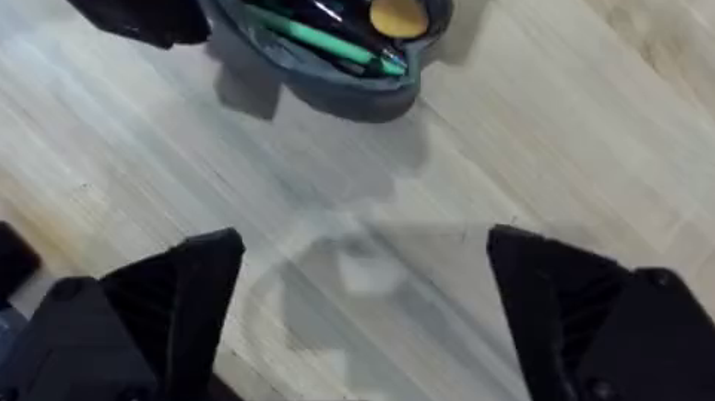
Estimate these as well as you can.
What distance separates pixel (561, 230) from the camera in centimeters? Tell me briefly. Roughly 39.1 centimetres from the viewpoint.
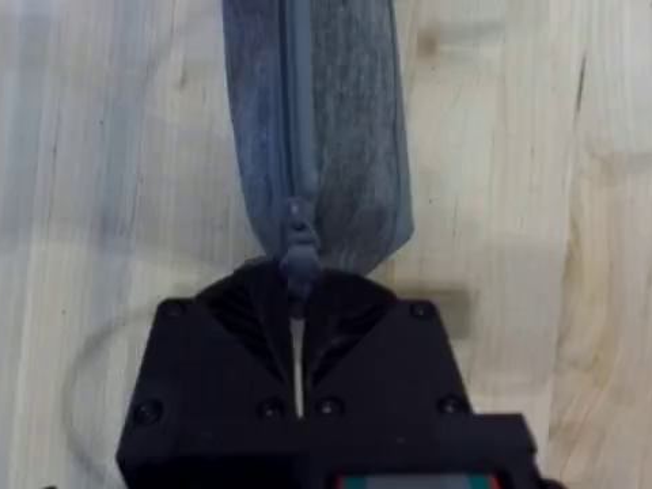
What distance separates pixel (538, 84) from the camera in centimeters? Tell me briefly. Roughly 27.1 centimetres from the viewpoint.
